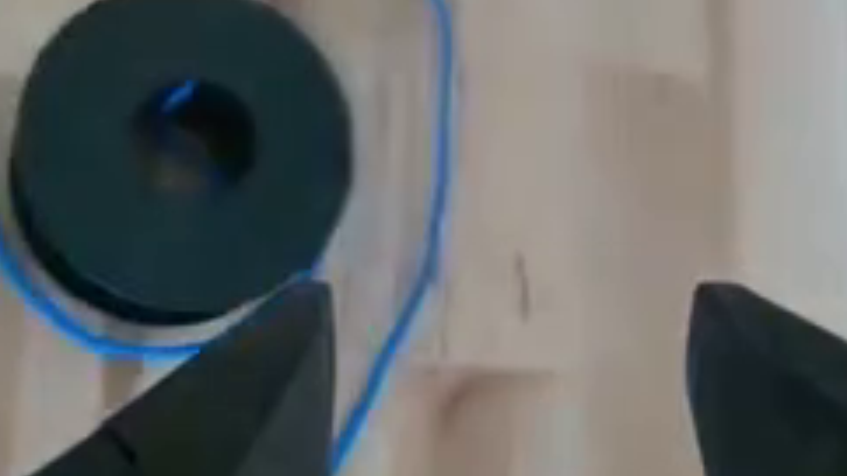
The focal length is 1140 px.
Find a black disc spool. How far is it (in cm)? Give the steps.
Position in the image: (187, 131)
Edges: (12, 154), (348, 154)
Span in pixels = 348 − 12 = 336 px
True span ≈ 6.7 cm
Distance from the camera = focal length × true span ÷ span in pixels = 1140 × 6.7 ÷ 336 = 22.7 cm
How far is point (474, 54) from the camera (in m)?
0.293
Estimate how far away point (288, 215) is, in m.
0.234
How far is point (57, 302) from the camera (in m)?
0.240
